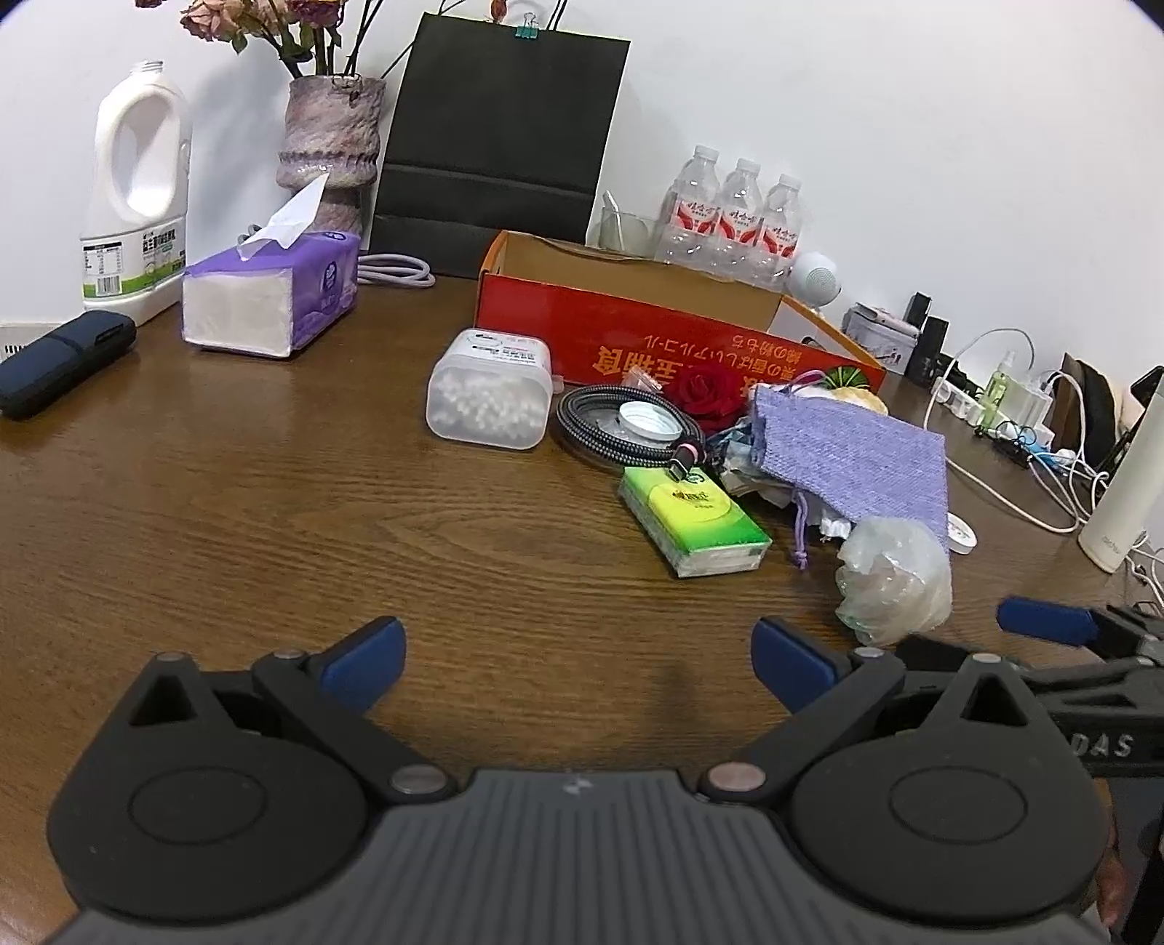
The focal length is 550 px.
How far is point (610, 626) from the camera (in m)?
0.206
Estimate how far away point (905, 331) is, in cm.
71.3
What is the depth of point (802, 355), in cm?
38.0
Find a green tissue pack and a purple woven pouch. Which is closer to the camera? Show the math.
Green tissue pack: pixel (692, 520), depth ≈ 24.0 cm
Purple woven pouch: pixel (871, 464), depth ≈ 29.5 cm
Compare the depths: 24.0 < 29.5
Closer: green tissue pack
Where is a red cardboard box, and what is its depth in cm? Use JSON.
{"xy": [608, 313], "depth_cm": 35.4}
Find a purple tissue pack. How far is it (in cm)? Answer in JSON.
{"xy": [268, 303], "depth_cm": 30.8}
